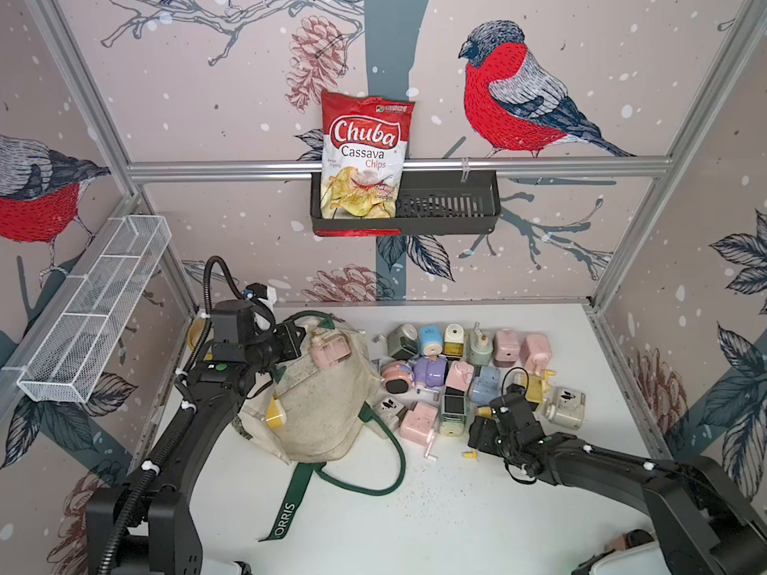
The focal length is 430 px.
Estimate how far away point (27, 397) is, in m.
0.647
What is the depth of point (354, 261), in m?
1.187
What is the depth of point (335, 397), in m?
1.028
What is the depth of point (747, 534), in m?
0.450
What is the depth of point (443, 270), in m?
1.215
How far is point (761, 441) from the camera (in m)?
0.745
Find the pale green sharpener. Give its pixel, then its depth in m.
(480, 353), 1.047 m
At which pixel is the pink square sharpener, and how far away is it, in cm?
(537, 350), 103.5 cm
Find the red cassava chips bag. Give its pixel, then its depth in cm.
(362, 166), 86.3 cm
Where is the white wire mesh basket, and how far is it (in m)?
(60, 370), 0.702 m
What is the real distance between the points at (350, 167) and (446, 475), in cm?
67.0
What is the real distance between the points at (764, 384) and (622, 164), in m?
0.526
